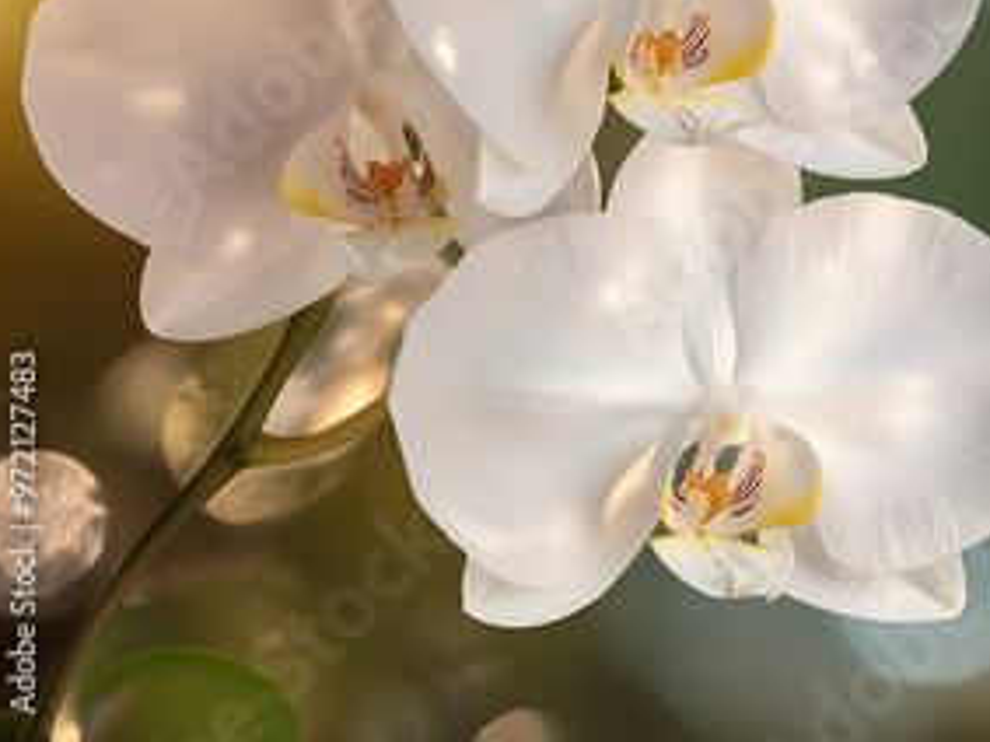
In the real scene, the orchid lip seen at column 372, row 183 and the orchid bloom seen at column 732, row 393 are separated by 6.6 cm, point to point.
The range from the camera to the orchid bloom seen at column 732, row 393 is 37.8 cm.
By my estimate, the orchid flower cluster is 34.1 cm from the camera.
The estimated width of the orchid lip seen at column 372, row 183 is 2.3 cm.
The camera sees the orchid lip seen at column 372, row 183 at a depth of 34.2 cm.
